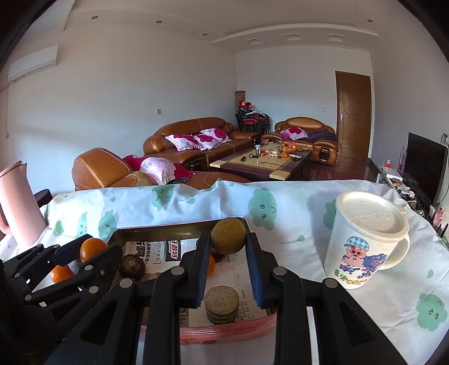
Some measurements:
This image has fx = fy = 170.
[request] Should I advise someone starting from the cartoon mug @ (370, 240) to search to the left in the image for the yellow-brown round fruit @ (228, 235)?
[reply] yes
[request] To look directly at the cartoon mug, should a person facing the camera head-on turn right or left?
[reply] left
